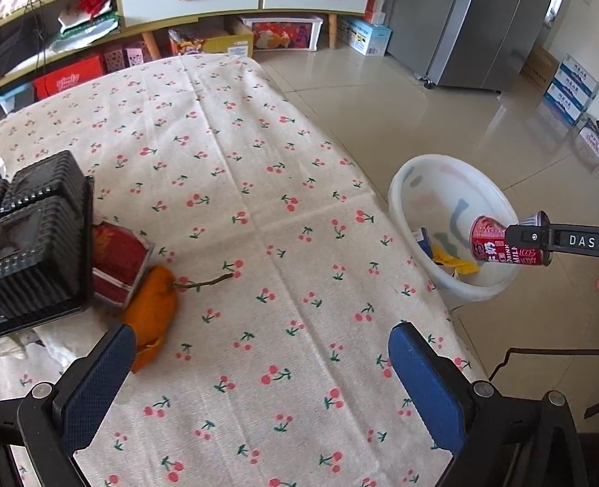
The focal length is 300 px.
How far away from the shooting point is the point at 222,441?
0.498 feet

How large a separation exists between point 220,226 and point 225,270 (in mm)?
38

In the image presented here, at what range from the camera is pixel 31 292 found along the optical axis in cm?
9.2

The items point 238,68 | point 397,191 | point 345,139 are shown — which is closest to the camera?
point 397,191

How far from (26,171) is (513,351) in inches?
35.79

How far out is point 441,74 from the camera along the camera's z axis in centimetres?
105.9

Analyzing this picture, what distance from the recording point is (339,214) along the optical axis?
10.17 inches

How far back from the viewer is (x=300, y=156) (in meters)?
0.296

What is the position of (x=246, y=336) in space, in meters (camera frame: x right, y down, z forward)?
(-0.034, 0.062, 0.190)

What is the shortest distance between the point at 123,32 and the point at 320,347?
1061 mm

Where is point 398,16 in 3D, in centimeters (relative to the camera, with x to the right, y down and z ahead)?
(49.2, -102.6, 104.7)

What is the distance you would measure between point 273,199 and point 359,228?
0.254ft

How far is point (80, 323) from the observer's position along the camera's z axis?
135 mm

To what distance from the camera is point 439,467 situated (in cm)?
15.6

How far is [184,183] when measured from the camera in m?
0.247

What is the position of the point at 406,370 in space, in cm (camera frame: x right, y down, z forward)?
(3.8, 4.3, 9.3)

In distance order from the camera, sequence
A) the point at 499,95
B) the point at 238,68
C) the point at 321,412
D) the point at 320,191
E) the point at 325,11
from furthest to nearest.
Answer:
the point at 499,95
the point at 325,11
the point at 238,68
the point at 320,191
the point at 321,412

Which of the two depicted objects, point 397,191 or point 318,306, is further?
point 397,191

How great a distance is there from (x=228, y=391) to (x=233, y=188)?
163mm

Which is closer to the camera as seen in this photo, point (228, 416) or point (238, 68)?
point (228, 416)

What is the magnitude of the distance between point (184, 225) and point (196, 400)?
133 millimetres

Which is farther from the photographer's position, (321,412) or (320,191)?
(320,191)

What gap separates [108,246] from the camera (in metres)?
0.150
